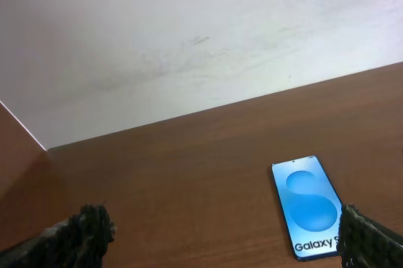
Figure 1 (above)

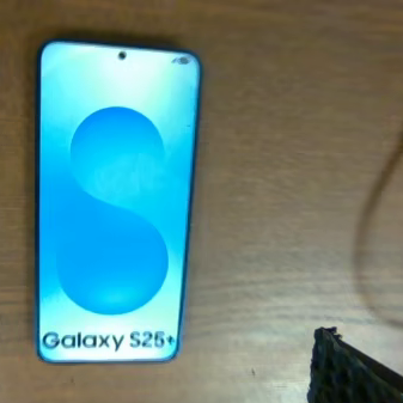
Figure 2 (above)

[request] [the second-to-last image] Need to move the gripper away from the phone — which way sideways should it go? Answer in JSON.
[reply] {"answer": "left"}
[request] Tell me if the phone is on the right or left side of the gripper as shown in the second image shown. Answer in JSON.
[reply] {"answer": "left"}
